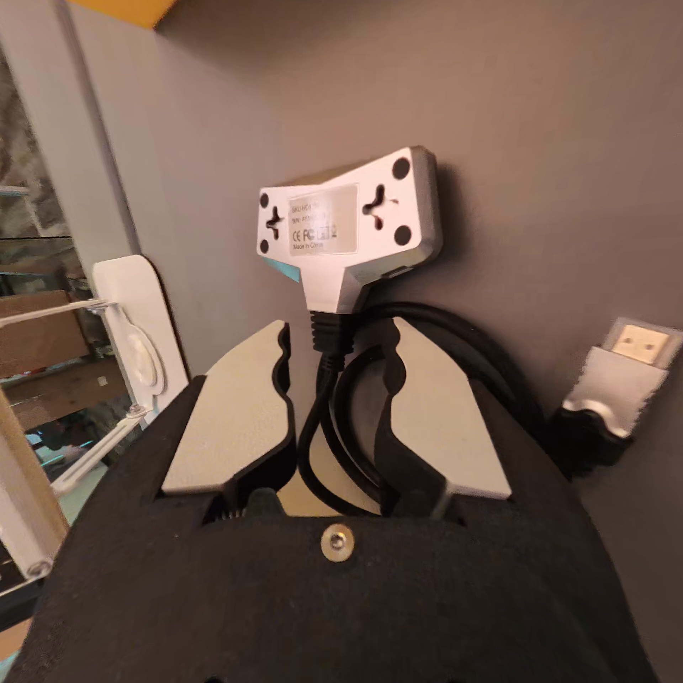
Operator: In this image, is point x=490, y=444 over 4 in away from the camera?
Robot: No.
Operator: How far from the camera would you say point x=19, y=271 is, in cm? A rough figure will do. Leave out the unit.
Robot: 256
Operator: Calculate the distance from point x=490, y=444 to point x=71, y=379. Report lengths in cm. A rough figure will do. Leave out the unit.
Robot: 332
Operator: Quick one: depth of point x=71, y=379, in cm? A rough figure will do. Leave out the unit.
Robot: 242
